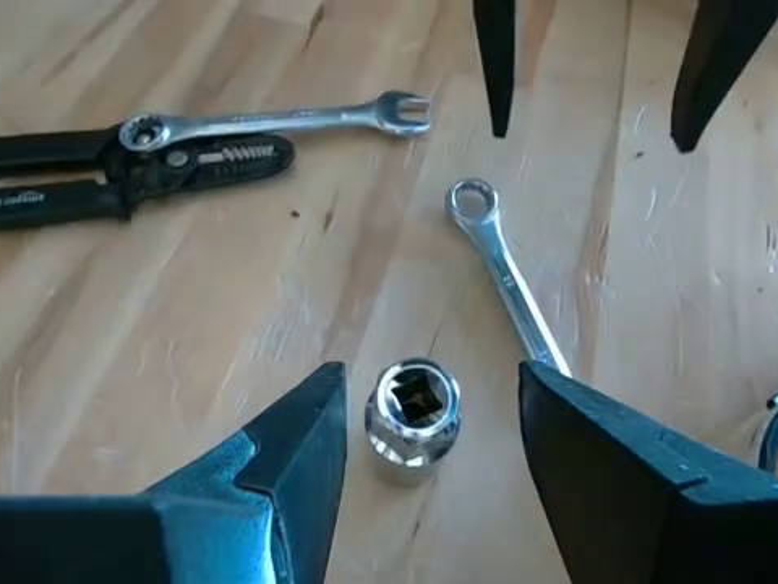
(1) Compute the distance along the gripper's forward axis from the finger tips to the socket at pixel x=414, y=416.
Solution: 20 mm
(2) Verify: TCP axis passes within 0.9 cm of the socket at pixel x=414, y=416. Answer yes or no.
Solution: no
